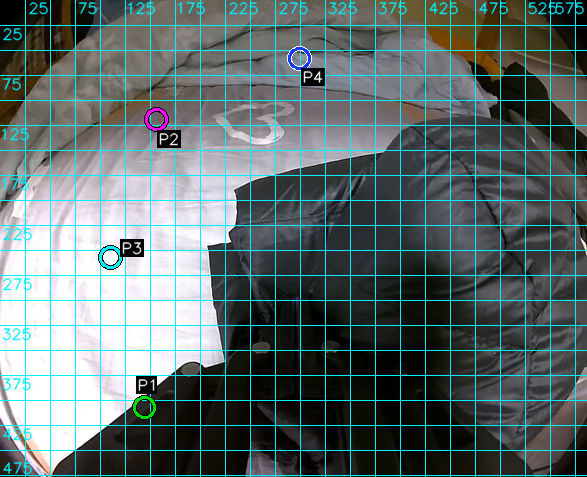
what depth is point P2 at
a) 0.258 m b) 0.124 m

a) 0.258 m

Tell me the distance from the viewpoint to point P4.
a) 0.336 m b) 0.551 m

a) 0.336 m

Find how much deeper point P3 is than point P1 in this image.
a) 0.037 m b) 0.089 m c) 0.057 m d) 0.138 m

b) 0.089 m

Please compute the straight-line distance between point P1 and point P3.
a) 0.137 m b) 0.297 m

a) 0.137 m

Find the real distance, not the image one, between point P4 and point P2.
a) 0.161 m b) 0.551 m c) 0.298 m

c) 0.298 m

